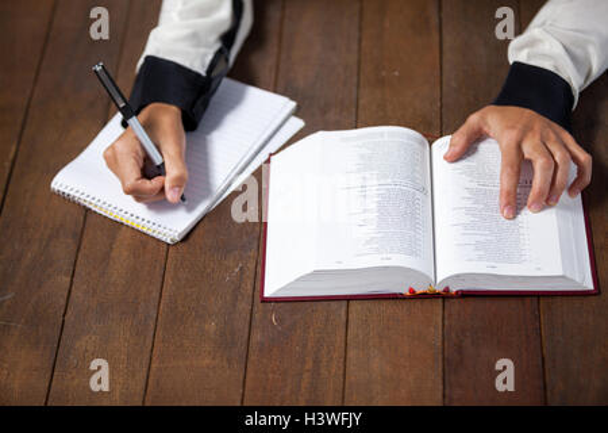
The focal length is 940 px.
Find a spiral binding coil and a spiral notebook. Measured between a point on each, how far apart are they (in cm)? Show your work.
Spiral binding coil: pixel (115, 213), depth ≈ 86.5 cm
Spiral notebook: pixel (206, 160), depth ≈ 88.7 cm
Difference in the image plane ≈ 9.5 cm
Depth difference = 88.7 - 86.5 = 2.2 cm
Total distance = √(difference in the image plane² + depth difference²) = √(9.5² + 2.2²) = 9.8 cm
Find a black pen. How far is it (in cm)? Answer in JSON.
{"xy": [131, 119], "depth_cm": 81.1}
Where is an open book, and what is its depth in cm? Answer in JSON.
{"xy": [410, 223], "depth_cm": 79.9}
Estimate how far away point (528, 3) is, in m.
0.974
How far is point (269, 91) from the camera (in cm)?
94.4
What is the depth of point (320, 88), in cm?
94.0
